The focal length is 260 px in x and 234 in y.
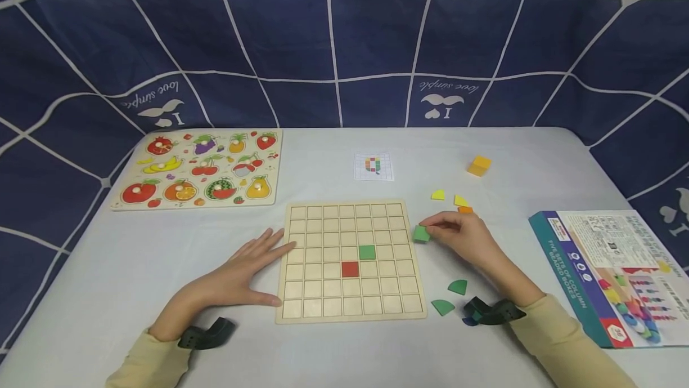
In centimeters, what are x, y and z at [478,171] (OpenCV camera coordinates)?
(27.1, -5.1, 52.2)

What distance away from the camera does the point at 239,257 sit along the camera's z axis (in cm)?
40.4

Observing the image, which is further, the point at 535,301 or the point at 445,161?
the point at 445,161

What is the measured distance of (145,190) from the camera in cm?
50.1

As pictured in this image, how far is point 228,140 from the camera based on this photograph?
58.4 centimetres

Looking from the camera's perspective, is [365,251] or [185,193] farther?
[185,193]

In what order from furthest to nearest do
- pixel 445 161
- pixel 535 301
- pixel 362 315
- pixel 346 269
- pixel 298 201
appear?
1. pixel 445 161
2. pixel 298 201
3. pixel 346 269
4. pixel 362 315
5. pixel 535 301

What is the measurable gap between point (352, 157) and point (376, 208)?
147 mm

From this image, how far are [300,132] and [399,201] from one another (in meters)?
0.29

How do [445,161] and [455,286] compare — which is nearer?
[455,286]

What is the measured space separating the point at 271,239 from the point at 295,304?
12.2 cm

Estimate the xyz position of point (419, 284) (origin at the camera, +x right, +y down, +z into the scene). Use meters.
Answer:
(0.116, 0.156, 0.399)

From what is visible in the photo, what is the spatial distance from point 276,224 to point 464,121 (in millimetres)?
502

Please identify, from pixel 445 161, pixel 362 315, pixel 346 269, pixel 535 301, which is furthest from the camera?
pixel 445 161

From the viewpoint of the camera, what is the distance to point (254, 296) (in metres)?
0.37

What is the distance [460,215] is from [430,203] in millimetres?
107

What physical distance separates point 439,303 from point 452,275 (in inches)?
2.07

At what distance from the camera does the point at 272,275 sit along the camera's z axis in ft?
1.33

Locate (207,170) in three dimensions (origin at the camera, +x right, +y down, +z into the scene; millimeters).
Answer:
(-280, -54, 534)

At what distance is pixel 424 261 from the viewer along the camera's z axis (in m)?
0.42

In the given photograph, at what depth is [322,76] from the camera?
0.50 meters

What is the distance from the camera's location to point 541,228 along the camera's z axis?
441 millimetres

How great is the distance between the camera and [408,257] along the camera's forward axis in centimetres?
42.6
